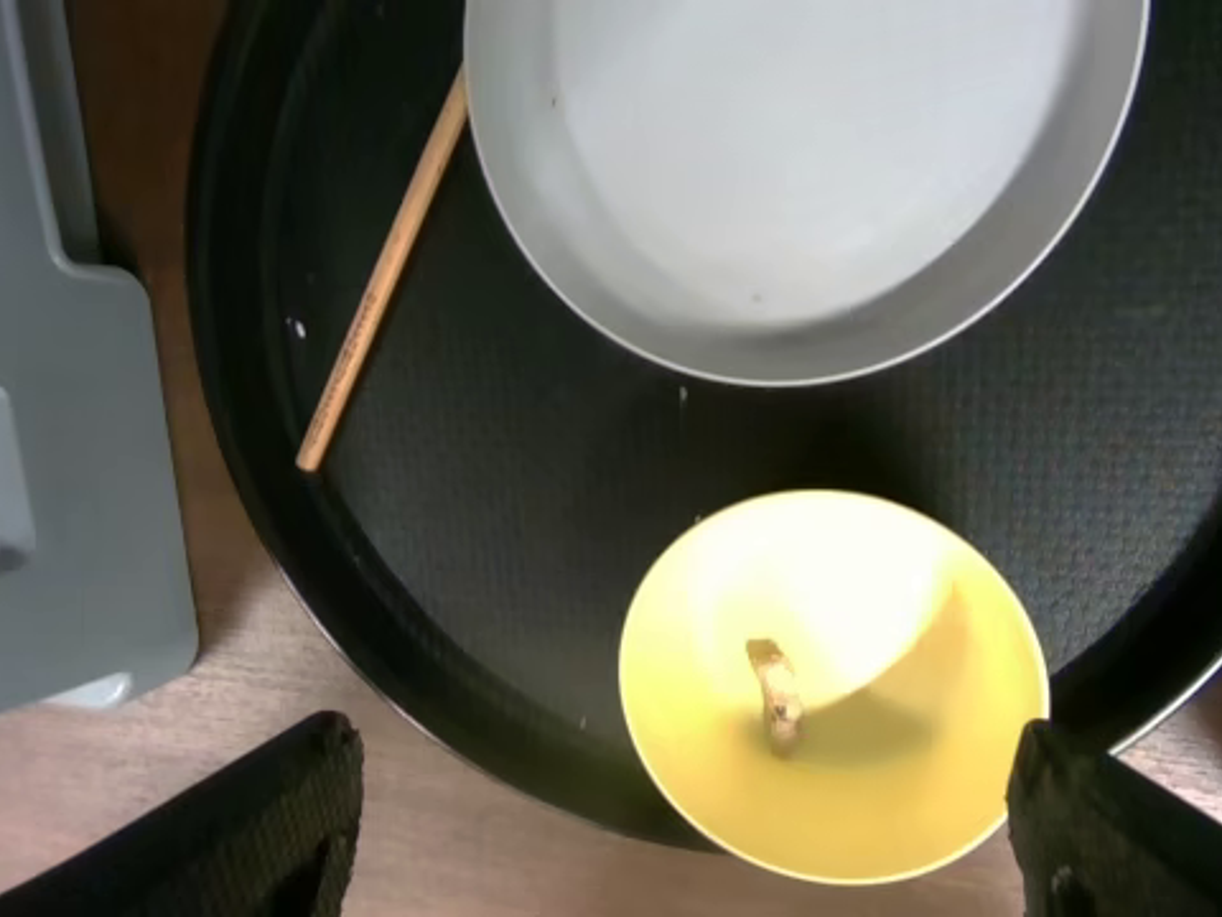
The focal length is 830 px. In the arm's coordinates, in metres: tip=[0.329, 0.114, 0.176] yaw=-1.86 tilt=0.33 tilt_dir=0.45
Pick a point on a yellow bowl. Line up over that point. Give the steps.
Yellow bowl: pixel (821, 571)
Where the gripper would land: (811, 464)
Offset right in the image ≈ 0.005 m
Offset up in the image ≈ -0.034 m
Image right, in the arm's axes = (cos(yaw), sin(yaw)) = (cos(-1.86), sin(-1.86)) = (-0.285, -0.958)
Image up, in the arm's axes = (-sin(yaw), cos(yaw)) = (0.958, -0.285)
Move = offset right × image right + offset up × image up = 0.005 × (-0.285, -0.958) + (-0.034) × (0.958, -0.285) = (-0.034, 0.005) m
Goal = tip + move = (0.329, 0.114) + (-0.034, 0.005) = (0.295, 0.119) m
Distance to move = √((-0.034)² + 0.005²) = 0.034 m
Already lined up (within 0.02 m)? 0.034 ≥ 0.02, so no
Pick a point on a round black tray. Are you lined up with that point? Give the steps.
Round black tray: pixel (1121, 431)
Where the gripper would land: (811, 464)
Offset right in the image ≈ 0.092 m
Offset up in the image ≈ 0.015 m
Image right, in the arm's axes = (cos(yaw), sin(yaw)) = (cos(-1.86), sin(-1.86)) = (-0.285, -0.958)
Image up, in the arm's axes = (-sin(yaw), cos(yaw)) = (0.958, -0.285)
Move = offset right × image right + offset up × image up = 0.092 × (-0.285, -0.958) + 0.015 × (0.958, -0.285) = (-0.012, -0.092) m
Goal = tip + move = (0.329, 0.114) + (-0.012, -0.092) = (0.317, 0.022) m
Distance to move = √((-0.012)² + (-0.092)²) = 0.093 m
Lined up (within 0.02 m)? 0.093 ≥ 0.02, so no
